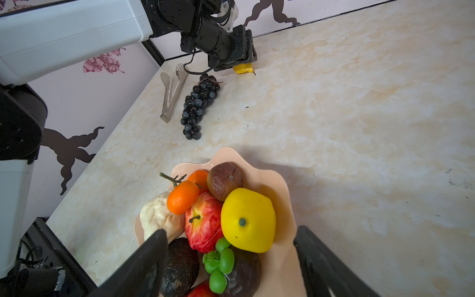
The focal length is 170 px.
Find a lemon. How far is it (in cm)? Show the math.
Pixel: (246, 218)
Endpoints: (221, 213), (275, 227)
Size in pixels = √((275 − 221)² + (227 − 213)²) = 56 px
Physical size ≈ 5.8 cm
Depth = focal length × physical size / size in pixels = 170 × 5.8 / 56 = 17.6 cm
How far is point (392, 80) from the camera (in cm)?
28.2
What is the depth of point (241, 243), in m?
0.16
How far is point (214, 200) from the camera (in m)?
0.23
